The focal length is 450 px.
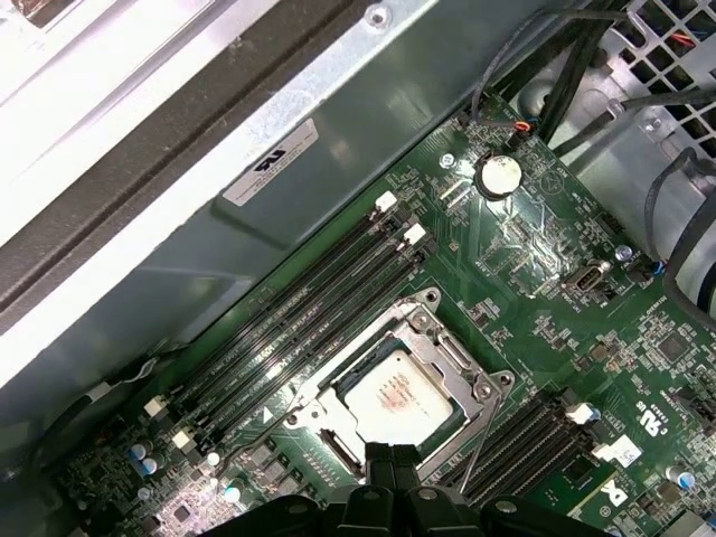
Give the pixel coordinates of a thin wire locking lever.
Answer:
[477, 453]

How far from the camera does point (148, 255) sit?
0.079 m

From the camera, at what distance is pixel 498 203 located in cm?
22.6

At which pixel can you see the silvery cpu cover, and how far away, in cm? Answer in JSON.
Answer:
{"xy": [454, 356], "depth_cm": 21.7}

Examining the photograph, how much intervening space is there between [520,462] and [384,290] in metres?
0.108

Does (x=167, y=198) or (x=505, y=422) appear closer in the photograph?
(x=167, y=198)

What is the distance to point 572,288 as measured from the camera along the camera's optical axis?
222 millimetres

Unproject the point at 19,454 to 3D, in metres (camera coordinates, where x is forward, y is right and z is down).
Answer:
(0.167, -0.129, 0.069)

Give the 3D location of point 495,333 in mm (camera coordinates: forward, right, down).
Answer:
(223, 70, 30)

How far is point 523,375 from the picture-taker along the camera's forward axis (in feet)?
0.730

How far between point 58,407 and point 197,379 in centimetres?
6.7

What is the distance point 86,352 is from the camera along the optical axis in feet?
0.465

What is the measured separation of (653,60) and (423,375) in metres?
0.193

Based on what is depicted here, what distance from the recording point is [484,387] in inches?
8.56

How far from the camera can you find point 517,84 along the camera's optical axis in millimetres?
242

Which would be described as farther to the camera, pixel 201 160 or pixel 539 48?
pixel 539 48

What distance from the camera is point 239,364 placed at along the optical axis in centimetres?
22.3

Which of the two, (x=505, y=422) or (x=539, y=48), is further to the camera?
(x=539, y=48)

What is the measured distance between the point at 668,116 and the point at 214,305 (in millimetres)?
255
